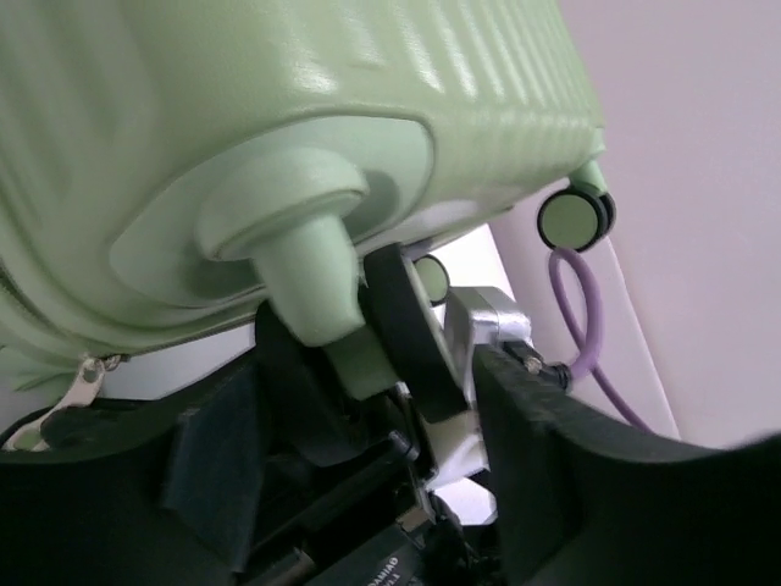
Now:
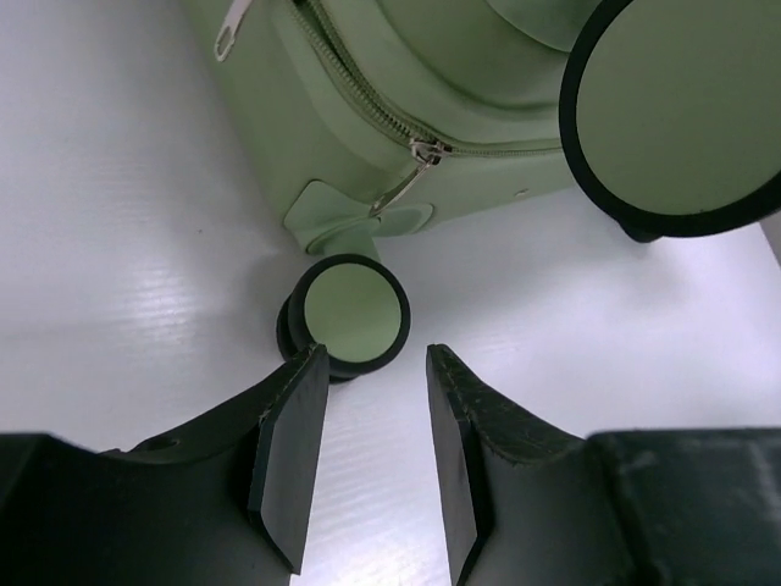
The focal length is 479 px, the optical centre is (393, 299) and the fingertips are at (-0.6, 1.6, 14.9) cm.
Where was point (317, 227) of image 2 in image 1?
[21, 376]
